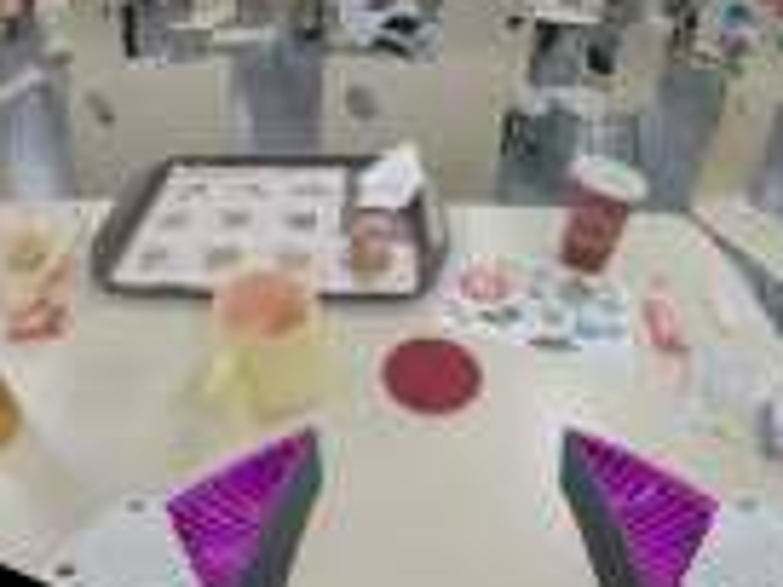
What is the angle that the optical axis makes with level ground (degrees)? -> 43
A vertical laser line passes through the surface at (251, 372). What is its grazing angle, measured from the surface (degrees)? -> 4
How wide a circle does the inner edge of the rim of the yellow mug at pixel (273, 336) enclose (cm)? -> 7.9
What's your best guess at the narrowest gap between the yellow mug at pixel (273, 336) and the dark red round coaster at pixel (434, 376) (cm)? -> 5.9
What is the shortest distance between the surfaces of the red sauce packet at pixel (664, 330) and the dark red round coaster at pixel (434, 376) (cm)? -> 20.8
